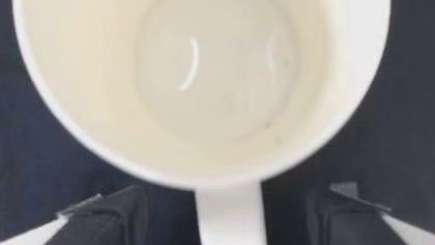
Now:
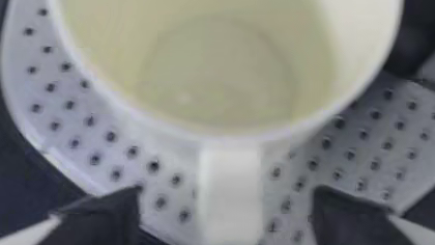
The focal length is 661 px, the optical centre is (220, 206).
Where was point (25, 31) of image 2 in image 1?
out of view
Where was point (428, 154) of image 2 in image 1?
out of view
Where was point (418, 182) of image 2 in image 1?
out of view
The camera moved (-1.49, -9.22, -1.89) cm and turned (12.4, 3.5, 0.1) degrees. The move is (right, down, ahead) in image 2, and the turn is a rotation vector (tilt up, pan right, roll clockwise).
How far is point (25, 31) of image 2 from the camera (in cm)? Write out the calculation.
Same point in image 1: out of view, so can't triangulate
Depth by eye ~ 22.9 cm
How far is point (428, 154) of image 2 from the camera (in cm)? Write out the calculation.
Same point in image 1: out of view, so can't triangulate
Depth by eye ~ 22.8 cm
